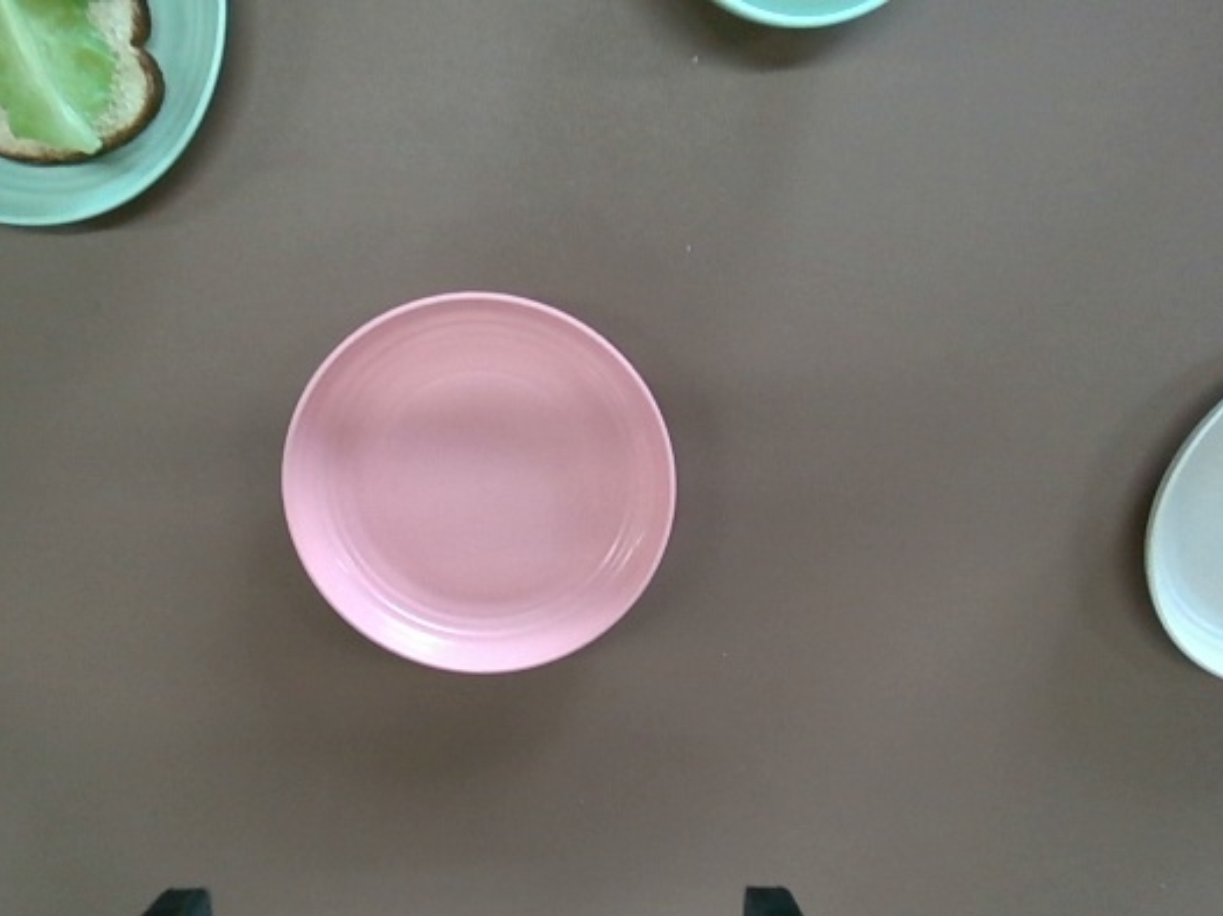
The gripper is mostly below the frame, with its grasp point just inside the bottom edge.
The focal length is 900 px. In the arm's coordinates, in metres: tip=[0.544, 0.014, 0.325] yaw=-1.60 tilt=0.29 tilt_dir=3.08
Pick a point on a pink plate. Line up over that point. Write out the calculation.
Pink plate: at (477, 482)
Spot straight below the gripper: (521, 455)
Error right in the image ~ -0.023 m
Error up in the image ~ -0.015 m
Image right, in the arm's axes = (cos(yaw), sin(yaw)) = (cos(-1.60), sin(-1.60)) = (-0.029, -1.000)
Image up, in the arm's axes = (-sin(yaw), cos(yaw)) = (1.000, -0.029)
Move = error right * image right + error up * image up = -0.023 * (-0.029, -1.000) + (-0.015) * (1.000, -0.029) = (-0.014, 0.023) m
New position = tip + move = (0.544, 0.014) + (-0.014, 0.023) = (0.530, 0.037) m
Distance to move = sqrt((-0.014)**2 + 0.023**2) = 0.027 m
Lined up before the move (within 0.02 m)? 0.027 >= 0.02, so no
